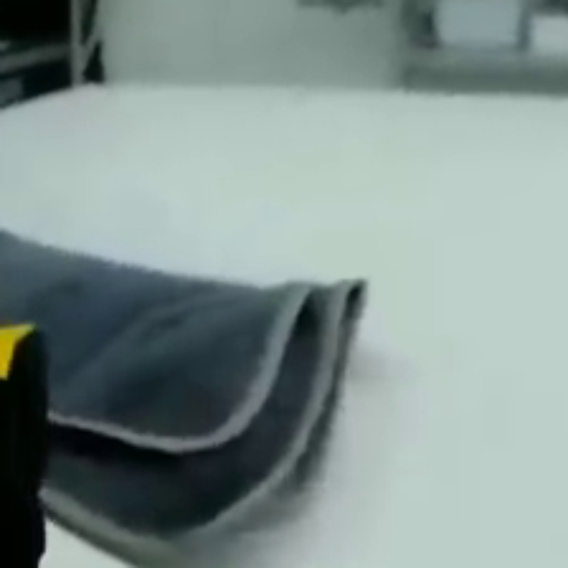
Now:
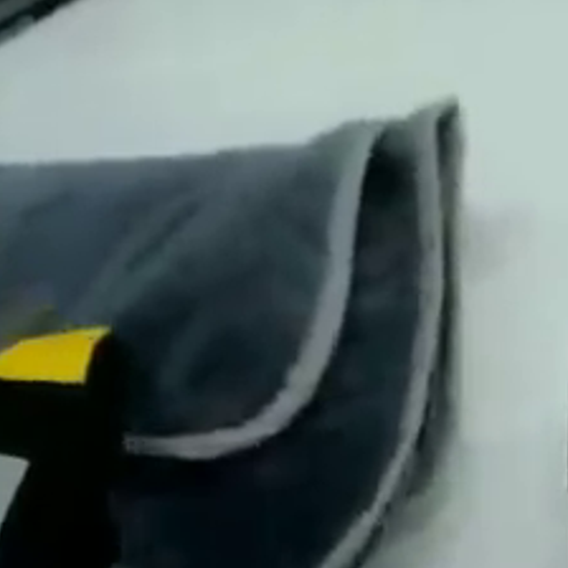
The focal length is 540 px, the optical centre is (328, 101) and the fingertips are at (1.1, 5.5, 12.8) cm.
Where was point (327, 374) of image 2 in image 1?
[251, 424]
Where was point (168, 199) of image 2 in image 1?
[161, 300]
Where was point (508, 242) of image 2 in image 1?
[394, 377]
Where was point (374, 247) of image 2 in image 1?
[292, 358]
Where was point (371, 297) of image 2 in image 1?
[285, 387]
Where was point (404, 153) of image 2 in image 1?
[319, 307]
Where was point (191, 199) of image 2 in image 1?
[176, 303]
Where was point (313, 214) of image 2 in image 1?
[259, 331]
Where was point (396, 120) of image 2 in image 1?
[322, 285]
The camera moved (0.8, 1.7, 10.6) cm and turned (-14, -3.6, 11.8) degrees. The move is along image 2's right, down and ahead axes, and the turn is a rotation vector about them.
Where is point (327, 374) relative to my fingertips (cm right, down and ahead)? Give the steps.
Same point in image 1: (251, 424)
Lens distortion: too large to triangulate
Depth: about 11.6 cm
Right of the camera: about 0.0 cm
Down from the camera: about 6.5 cm
From the fingertips = (right, down, depth) - fingertips = (0.0, 6.5, 11.6) - (1.1, 5.5, 12.8) = (-1.1, 1.0, -1.2) cm
Is that point where the fingertips would close? yes
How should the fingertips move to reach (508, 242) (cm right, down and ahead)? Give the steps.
Same point in image 1: (394, 377)
Lens distortion: too large to triangulate
Depth: about 19.0 cm
Right of the camera: about 6.7 cm
Down from the camera: about 5.3 cm
From the fingertips = (right, down, depth) - fingertips = (6.7, 5.3, 19.0) - (1.1, 5.5, 12.8) = (5.6, -0.2, 6.2) cm
Is that point where the fingertips would close? no
